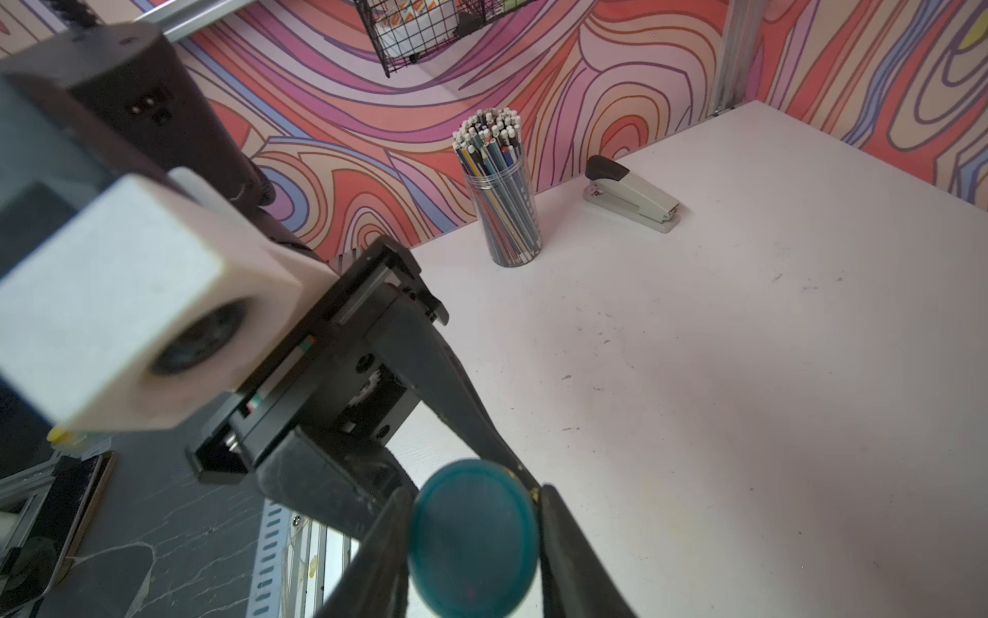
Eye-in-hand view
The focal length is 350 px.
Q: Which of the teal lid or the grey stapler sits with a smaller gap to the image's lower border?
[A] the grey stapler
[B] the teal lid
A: B
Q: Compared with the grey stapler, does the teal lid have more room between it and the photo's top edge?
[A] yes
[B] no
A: A
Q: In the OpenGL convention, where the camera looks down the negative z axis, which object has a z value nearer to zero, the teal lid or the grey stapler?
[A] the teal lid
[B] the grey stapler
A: A
